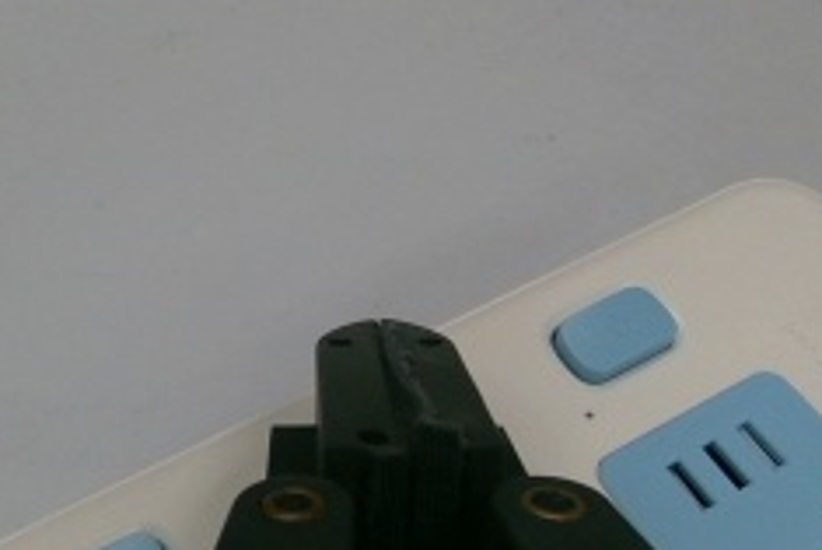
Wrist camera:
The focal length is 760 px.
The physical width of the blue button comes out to 1.2 centimetres.
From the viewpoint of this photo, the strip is 12.3 centimetres away.
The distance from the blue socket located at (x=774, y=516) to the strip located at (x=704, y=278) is 4.0 centimetres.
